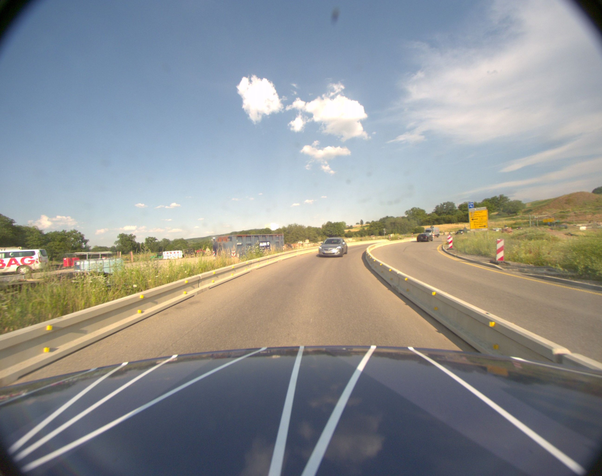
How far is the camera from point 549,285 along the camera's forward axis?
6.62 meters

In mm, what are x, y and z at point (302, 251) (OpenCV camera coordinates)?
(32, 1014, 18774)

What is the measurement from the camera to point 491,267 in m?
9.92

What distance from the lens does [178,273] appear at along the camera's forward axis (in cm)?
651

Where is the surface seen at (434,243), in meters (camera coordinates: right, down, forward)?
(19.72, 0.42, 31.54)

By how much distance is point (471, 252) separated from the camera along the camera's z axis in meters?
15.4

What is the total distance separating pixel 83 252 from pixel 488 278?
35759mm

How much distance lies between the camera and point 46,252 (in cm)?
1856

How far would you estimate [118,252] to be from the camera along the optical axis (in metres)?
26.4

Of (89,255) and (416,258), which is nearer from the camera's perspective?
(416,258)

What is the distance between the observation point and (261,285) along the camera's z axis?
737cm

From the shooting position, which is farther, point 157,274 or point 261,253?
point 261,253

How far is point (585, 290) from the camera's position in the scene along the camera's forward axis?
5787 millimetres

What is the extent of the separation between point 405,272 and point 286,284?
5.42m

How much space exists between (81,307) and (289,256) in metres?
12.5

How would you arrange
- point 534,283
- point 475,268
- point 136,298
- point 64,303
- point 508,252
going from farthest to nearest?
point 508,252, point 475,268, point 534,283, point 136,298, point 64,303

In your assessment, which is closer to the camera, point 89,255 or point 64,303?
point 64,303

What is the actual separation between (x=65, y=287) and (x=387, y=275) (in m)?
7.93

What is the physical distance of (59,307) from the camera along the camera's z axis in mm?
3422

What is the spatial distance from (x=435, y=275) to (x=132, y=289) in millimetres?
10160

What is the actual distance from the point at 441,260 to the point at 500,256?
3537 mm

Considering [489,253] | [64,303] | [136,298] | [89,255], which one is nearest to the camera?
[64,303]

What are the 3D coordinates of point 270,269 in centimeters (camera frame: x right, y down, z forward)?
(-164, 152, 1095)
